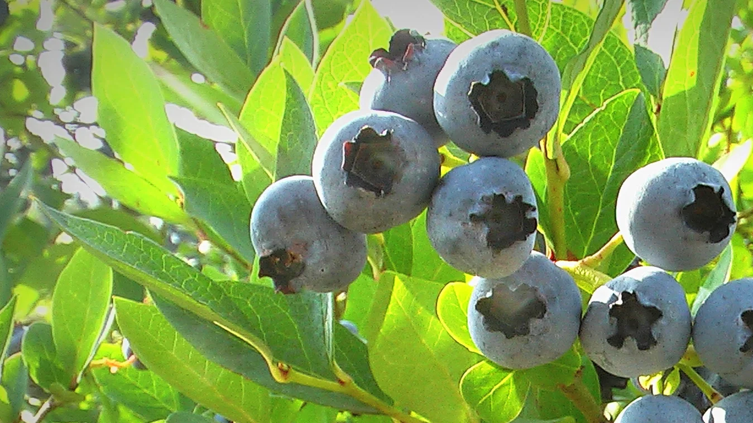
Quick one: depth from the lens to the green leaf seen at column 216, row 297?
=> around 0.132 m
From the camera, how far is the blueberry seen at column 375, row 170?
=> around 0.119 m
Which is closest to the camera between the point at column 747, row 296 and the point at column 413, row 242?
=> the point at column 747, row 296
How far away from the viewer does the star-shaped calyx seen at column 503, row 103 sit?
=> around 0.123 m
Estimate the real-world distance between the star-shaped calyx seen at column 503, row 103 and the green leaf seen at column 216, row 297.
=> around 0.041 m
